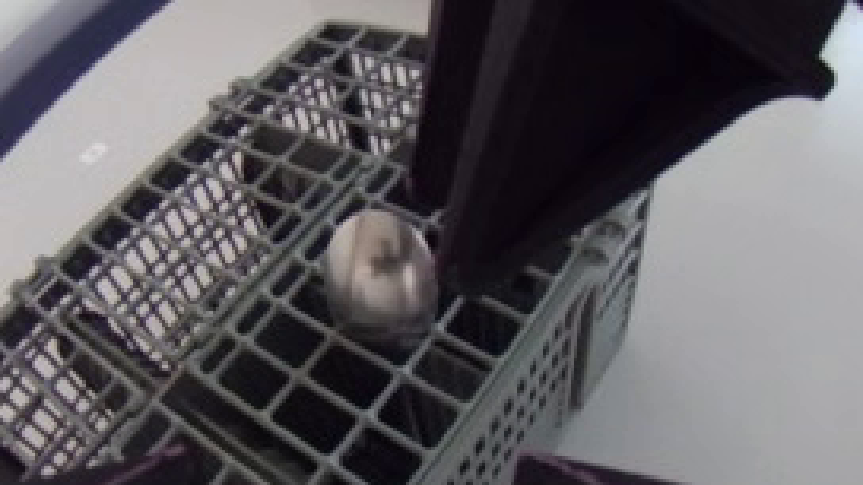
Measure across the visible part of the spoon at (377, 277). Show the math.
Real size ≈ 3.2 cm
Opposite edges: (377, 210), (377, 340)
Size in pixels = 340 - 210 = 130 px
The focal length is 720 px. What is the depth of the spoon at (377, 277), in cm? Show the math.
Distance from the camera = focal length * real size / size in pixels = 720 * 3.2 / 130 = 17.7 cm
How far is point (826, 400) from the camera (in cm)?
25.8
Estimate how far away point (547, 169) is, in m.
0.121
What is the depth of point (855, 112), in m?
0.355
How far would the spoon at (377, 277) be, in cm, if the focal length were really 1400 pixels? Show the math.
Distance from the camera = focal length * real size / size in pixels = 1400 * 3.2 / 130 = 34.5 cm
